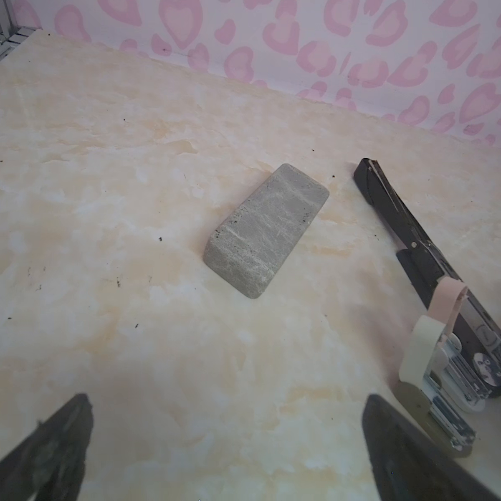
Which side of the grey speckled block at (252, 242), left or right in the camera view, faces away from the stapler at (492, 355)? Left
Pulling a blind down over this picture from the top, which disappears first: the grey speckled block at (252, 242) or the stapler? The grey speckled block
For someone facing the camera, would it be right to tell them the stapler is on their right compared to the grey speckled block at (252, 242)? No
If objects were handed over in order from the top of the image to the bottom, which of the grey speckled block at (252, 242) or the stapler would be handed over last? The stapler
